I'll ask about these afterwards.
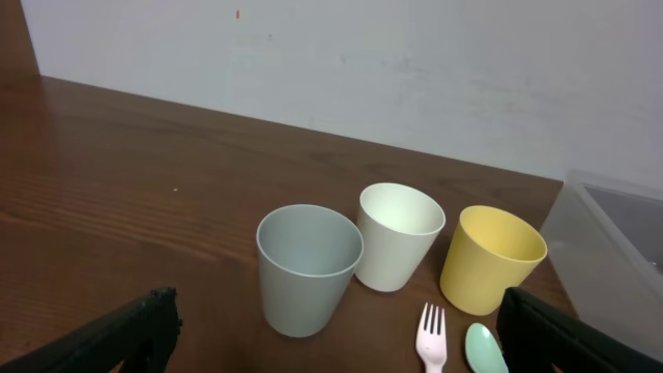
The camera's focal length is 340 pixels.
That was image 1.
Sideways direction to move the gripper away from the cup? Left
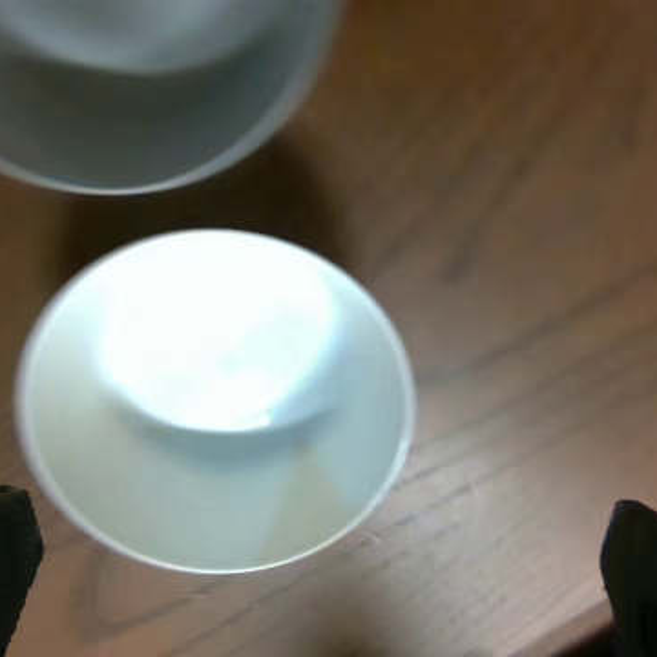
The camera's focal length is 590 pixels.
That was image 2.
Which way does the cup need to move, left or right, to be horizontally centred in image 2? Right
